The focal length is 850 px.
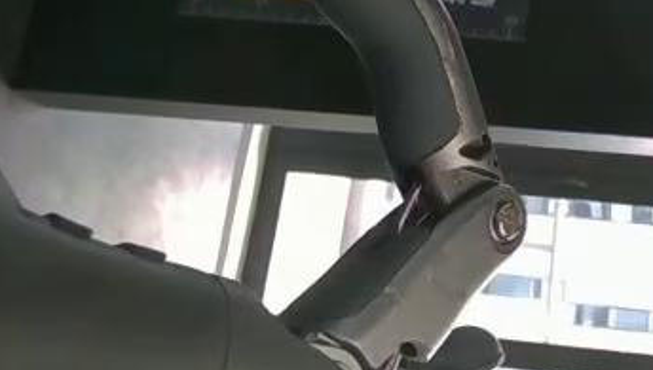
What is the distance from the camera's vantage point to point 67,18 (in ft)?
1.641

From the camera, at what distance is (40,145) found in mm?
561

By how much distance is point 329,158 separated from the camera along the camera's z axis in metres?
2.625

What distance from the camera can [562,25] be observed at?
1.378 ft

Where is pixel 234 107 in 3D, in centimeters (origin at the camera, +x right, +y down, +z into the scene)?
(-4.7, -4.2, 46.6)

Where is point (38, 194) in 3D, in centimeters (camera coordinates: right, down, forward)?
(-17.5, 0.4, 57.3)

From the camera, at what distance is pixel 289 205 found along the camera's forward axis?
8.756 feet

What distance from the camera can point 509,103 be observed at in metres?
0.421

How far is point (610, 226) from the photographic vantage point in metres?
2.583

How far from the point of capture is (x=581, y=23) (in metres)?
0.418

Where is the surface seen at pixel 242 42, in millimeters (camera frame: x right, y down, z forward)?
(-43, -77, 465)

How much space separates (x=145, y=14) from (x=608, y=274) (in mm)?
2323

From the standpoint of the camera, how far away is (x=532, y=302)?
8.573ft
